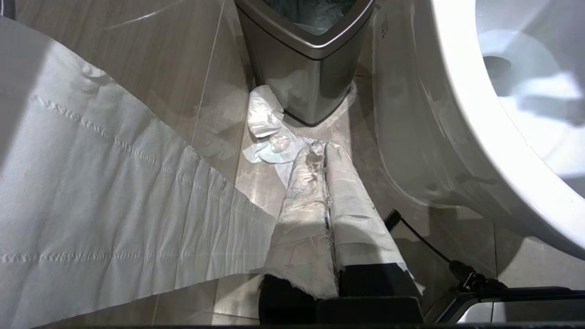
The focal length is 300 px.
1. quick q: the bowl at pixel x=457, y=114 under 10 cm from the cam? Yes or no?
no
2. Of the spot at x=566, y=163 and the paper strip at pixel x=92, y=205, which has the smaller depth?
the paper strip at pixel x=92, y=205
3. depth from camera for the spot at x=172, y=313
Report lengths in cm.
43.4 cm
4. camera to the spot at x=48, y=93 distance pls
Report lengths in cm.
10.2 cm
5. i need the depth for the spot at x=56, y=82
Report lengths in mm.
104 mm
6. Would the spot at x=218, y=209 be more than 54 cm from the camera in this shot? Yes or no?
no
